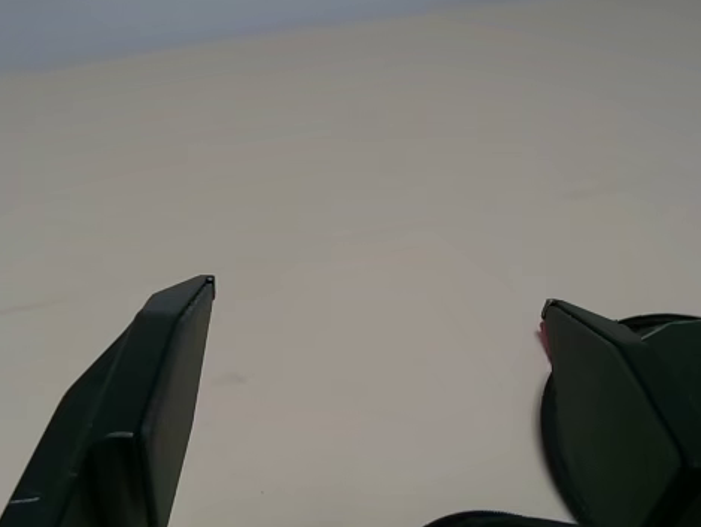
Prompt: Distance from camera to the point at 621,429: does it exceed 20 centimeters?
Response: no

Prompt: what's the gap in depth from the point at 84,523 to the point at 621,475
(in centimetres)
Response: 2.2

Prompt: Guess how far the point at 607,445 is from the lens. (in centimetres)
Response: 9.8

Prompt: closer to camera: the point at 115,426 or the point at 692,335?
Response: point at 115,426

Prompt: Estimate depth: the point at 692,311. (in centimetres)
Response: 30.7

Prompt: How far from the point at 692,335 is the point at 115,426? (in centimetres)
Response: 27.0

